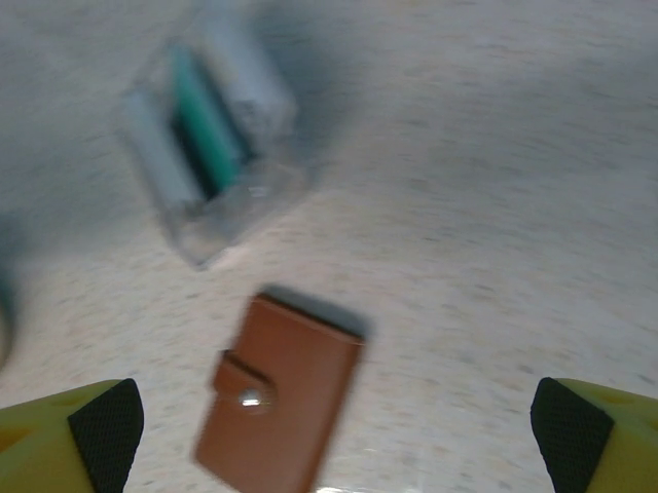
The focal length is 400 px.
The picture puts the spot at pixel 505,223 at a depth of 210 mm.
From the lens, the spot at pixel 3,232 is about 342 mm away.
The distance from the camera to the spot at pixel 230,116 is 215 mm.
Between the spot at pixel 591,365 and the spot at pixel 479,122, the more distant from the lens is the spot at pixel 479,122.
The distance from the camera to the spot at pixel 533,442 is 194 mm.
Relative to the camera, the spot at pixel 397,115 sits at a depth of 237 mm.
